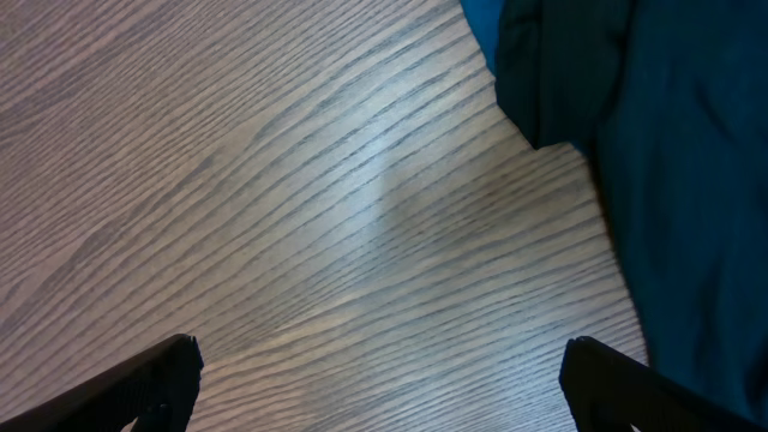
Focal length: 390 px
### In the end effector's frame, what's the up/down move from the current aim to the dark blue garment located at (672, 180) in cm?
Up 0.7cm.

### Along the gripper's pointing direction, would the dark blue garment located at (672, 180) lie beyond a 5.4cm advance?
Yes.

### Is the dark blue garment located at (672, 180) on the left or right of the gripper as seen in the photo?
Right.

